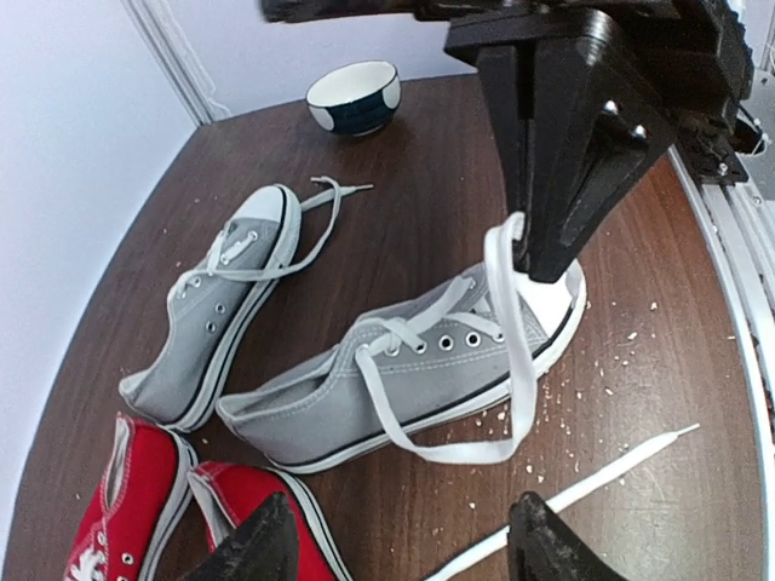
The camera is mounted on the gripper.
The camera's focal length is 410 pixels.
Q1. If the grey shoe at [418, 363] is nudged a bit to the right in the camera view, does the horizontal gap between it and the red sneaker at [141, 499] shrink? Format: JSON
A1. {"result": "no"}

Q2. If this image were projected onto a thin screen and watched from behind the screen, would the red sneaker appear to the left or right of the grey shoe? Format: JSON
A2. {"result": "right"}

